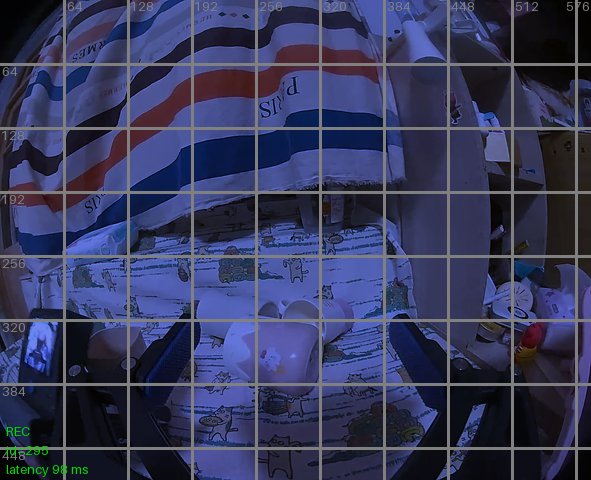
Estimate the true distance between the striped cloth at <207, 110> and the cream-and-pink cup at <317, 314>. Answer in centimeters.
36.5 centimetres.

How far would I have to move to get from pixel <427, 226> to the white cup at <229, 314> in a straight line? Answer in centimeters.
33.3 centimetres.

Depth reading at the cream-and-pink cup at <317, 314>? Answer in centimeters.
29.8 centimetres.

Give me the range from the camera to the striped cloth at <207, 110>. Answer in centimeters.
30.6 centimetres.

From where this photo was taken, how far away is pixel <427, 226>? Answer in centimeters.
31.7 centimetres.

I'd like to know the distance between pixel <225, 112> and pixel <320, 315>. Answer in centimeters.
35.5 centimetres.

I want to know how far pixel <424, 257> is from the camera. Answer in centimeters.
33.6 centimetres.

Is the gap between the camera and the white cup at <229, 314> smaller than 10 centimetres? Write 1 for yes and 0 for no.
0

